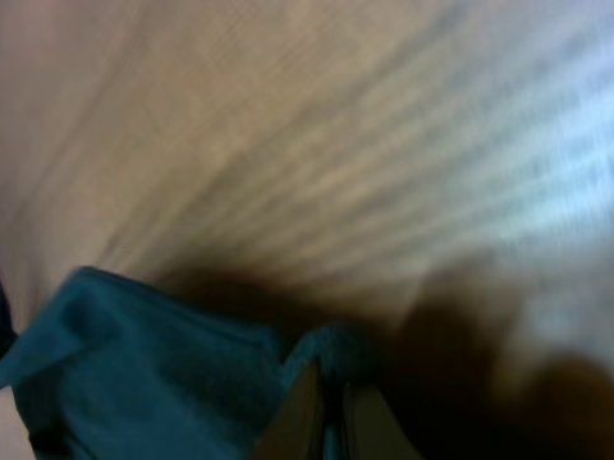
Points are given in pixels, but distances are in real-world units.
The distance of the spot at (297, 130) from the spot at (610, 348) is about 12.3 cm.
Depth comparison of the spot at (439, 242) and the spot at (117, 230): the farther is the spot at (117, 230).
The camera is separated from the spot at (468, 257) by 12.1 cm.
Looking through the camera, the spot at (384, 290) is about 14.4 cm away.
Between the spot at (297, 130) and the spot at (390, 21), the lens is nearest to the spot at (390, 21).
In camera coordinates, the spot at (610, 348) has a depth of 9.9 cm.
Measured in 3D, the distance from the spot at (384, 290) to the spot at (390, 21) is 8.8 cm.
